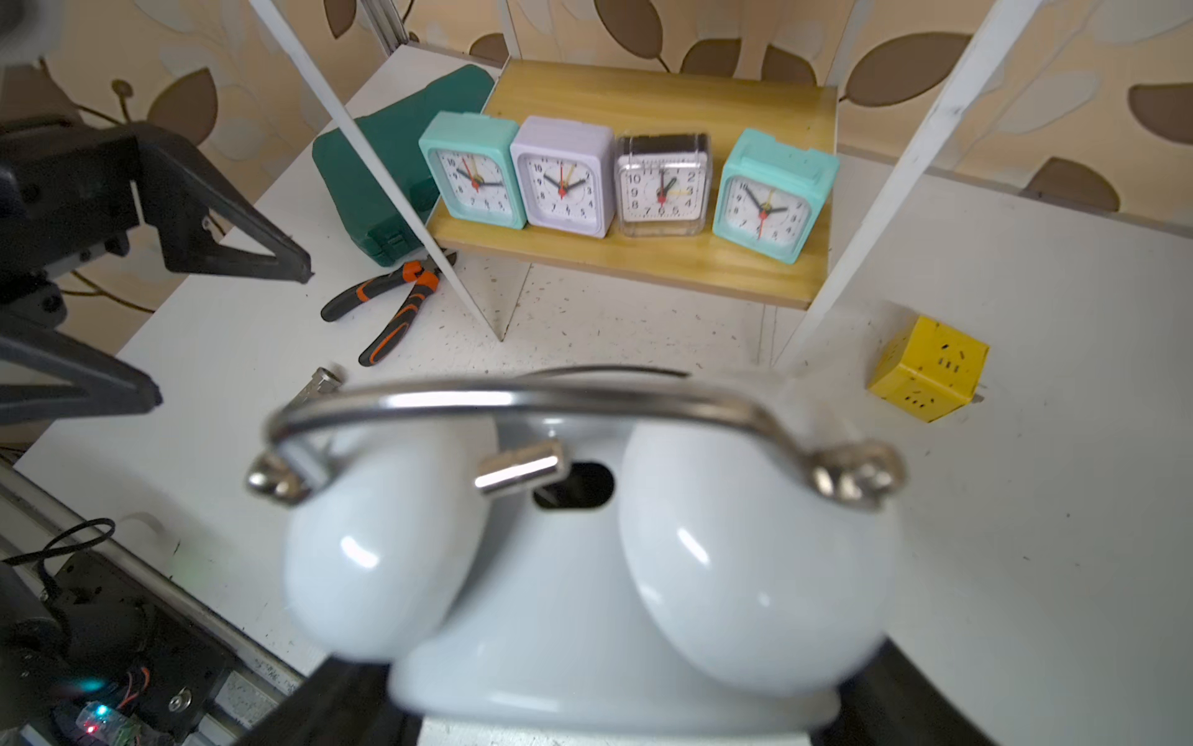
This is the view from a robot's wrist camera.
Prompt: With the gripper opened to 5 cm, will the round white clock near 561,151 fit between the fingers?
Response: no

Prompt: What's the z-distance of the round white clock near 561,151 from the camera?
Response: Roughly 24.6 cm.

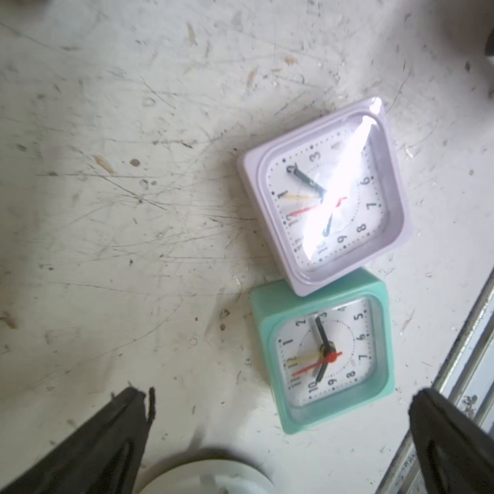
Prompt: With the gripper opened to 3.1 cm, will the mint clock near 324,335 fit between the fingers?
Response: no

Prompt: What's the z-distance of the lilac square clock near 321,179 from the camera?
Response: Roughly 11.6 cm.

